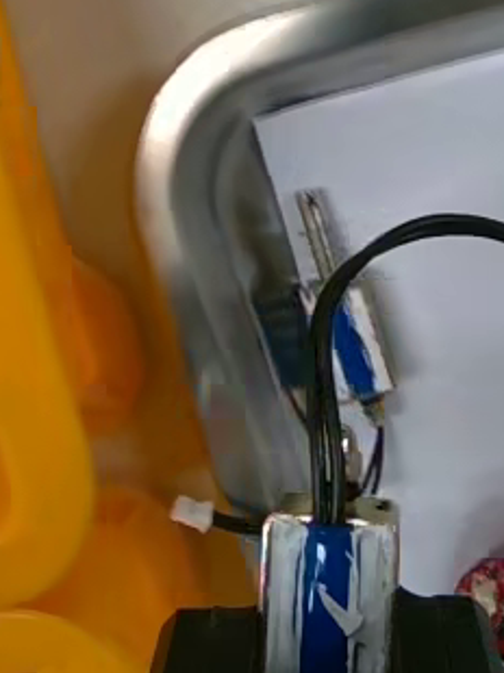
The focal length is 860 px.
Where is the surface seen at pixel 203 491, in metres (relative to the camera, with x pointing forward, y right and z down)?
(0.238, -0.013, 0.041)

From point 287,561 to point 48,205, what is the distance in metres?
0.124

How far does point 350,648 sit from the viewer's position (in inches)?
3.90

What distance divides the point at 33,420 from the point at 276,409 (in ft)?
0.217

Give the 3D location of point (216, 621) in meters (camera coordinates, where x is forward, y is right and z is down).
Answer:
(0.104, -0.004, 0.032)

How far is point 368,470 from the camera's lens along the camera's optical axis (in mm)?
227

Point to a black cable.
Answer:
[459,224]

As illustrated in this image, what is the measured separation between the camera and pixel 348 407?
0.726ft

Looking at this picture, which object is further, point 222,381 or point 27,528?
point 222,381

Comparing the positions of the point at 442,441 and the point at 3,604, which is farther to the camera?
the point at 442,441

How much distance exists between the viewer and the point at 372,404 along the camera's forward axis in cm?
21.4

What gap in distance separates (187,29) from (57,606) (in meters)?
0.130

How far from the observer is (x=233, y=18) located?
0.198m

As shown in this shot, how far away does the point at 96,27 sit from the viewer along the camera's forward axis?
0.202 m

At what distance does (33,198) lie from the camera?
0.171 meters

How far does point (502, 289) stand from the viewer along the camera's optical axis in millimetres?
209

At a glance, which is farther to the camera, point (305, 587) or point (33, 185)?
point (33, 185)

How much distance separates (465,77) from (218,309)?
0.080 meters
